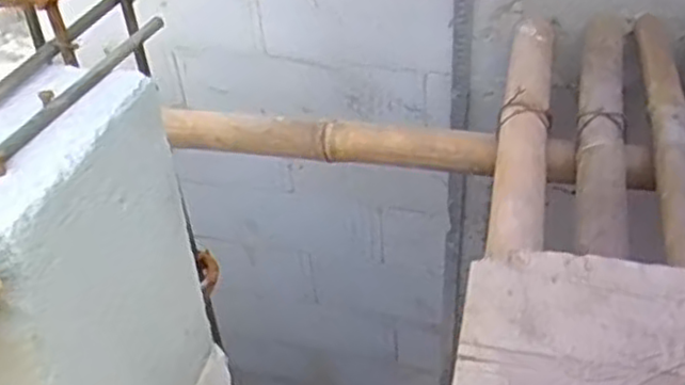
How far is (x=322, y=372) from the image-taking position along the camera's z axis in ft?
7.813

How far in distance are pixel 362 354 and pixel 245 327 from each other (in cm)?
37.5

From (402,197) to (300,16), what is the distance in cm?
50.7

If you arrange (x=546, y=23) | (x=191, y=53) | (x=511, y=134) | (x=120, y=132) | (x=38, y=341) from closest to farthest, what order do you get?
(x=38, y=341) < (x=120, y=132) < (x=511, y=134) < (x=546, y=23) < (x=191, y=53)

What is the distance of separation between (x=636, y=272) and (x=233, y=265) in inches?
59.60

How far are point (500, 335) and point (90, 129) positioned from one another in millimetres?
569

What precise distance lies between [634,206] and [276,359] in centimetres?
154.6

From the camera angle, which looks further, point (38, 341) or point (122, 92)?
point (122, 92)

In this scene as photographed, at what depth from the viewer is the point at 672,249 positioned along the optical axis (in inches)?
36.18

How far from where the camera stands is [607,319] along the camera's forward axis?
81.1 centimetres

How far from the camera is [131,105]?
0.362 meters

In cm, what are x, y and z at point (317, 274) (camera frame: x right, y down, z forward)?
(-7.0, 23.2, 212.9)

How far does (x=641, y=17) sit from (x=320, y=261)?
108.3cm

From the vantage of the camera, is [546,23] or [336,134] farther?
[546,23]

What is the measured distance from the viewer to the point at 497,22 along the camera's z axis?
152.8 cm

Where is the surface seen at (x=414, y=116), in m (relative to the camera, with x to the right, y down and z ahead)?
(0.166, -0.175, 1.719)

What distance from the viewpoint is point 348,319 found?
7.233 ft

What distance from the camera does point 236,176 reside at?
6.566 feet

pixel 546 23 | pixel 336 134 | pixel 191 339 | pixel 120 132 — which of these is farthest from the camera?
pixel 546 23

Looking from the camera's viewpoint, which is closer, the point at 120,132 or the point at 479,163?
the point at 120,132

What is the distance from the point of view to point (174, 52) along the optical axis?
1795 millimetres

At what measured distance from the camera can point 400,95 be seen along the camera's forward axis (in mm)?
1693

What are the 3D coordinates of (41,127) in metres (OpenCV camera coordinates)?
(-0.133, -0.029, 0.337)
